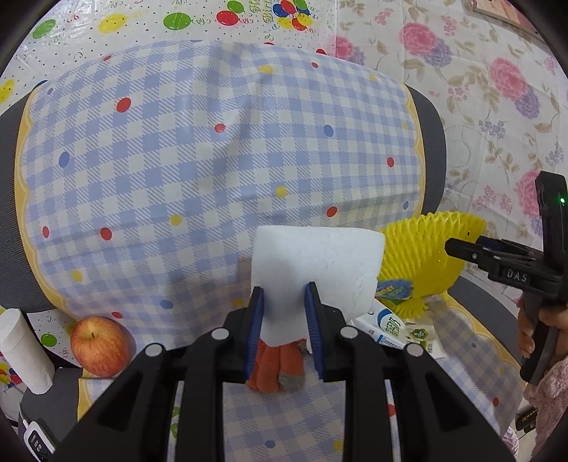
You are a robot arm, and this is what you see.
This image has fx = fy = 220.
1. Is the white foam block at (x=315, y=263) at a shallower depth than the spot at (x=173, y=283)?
yes
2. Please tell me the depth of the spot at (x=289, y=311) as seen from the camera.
Roughly 0.115 m.
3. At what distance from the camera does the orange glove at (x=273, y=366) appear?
Looks like 0.197 m.
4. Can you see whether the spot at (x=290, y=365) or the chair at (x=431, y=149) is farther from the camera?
I'd go with the chair at (x=431, y=149).
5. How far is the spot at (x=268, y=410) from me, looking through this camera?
The depth is 0.165 m.
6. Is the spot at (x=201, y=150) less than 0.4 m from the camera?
yes
